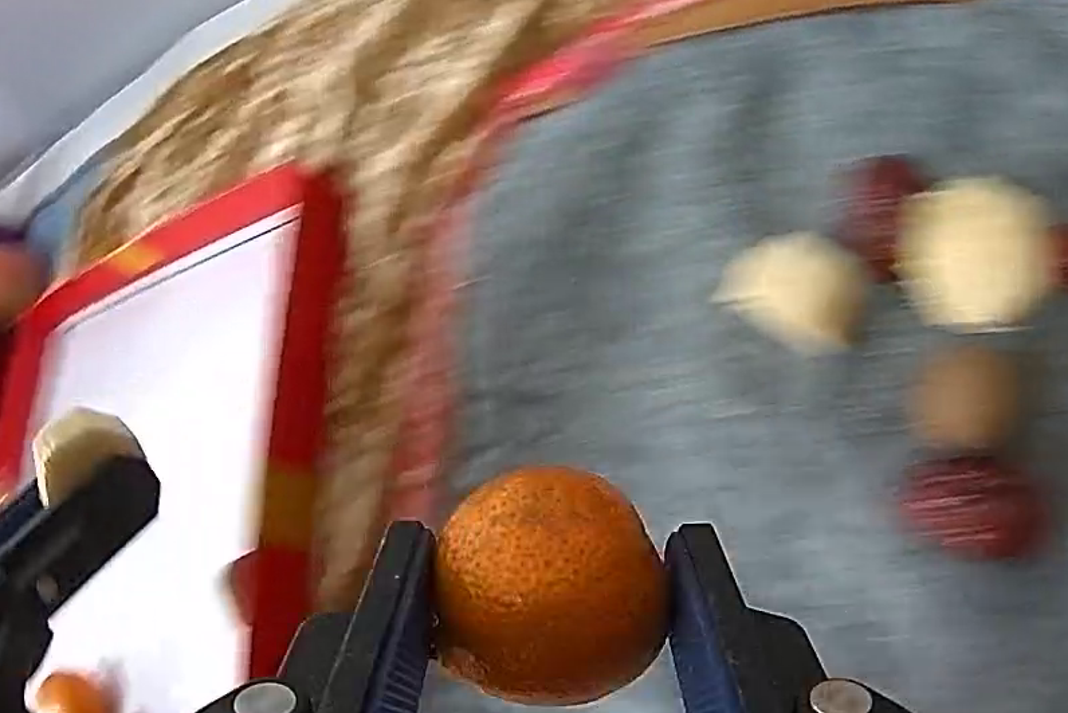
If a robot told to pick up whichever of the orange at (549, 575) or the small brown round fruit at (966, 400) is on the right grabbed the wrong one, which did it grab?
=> the orange
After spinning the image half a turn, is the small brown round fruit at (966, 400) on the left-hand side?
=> yes
